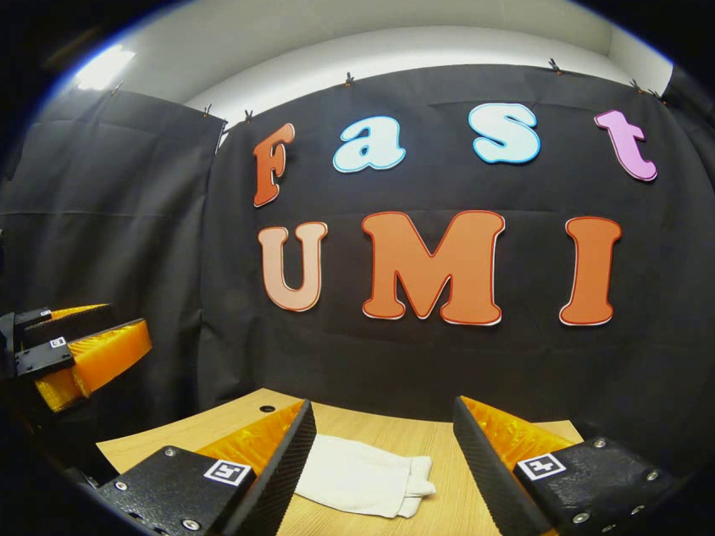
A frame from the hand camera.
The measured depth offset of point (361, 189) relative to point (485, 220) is 139 mm.
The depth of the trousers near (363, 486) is 358 mm.
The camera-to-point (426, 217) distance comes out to 648 mm.
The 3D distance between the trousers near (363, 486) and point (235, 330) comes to 749 mm.
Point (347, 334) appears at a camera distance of 756 mm.
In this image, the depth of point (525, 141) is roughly 534 mm.
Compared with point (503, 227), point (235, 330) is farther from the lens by 337 mm.
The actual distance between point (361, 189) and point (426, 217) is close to 207 mm.
